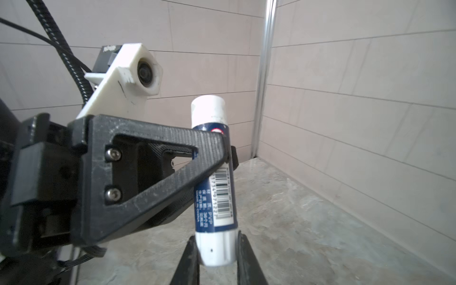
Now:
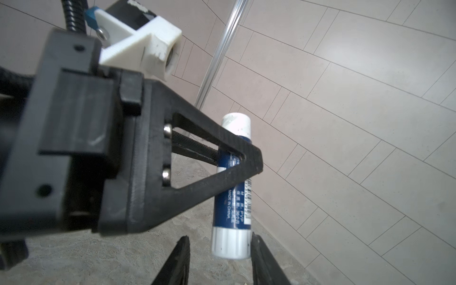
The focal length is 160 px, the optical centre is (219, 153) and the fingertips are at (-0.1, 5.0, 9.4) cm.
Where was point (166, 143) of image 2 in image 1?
[107, 166]
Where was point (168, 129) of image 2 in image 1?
[109, 153]
